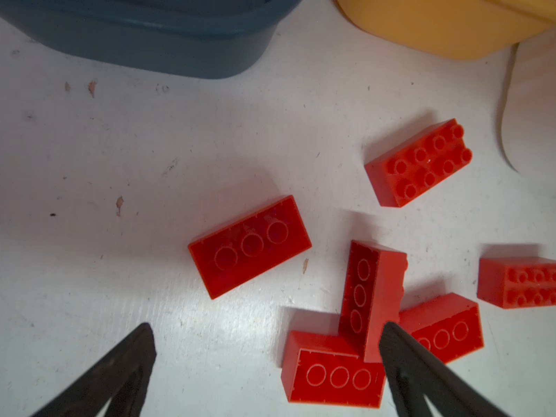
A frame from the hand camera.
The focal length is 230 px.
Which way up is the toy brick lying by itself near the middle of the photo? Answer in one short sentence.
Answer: It is upside down, with its hollow underside facing up.
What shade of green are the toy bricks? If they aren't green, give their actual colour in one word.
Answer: Red
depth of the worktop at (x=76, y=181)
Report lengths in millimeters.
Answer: 128 mm
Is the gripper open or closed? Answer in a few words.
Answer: It is open.
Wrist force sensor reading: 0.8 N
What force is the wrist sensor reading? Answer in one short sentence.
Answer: The wrist force sensor reads 0.8 N.
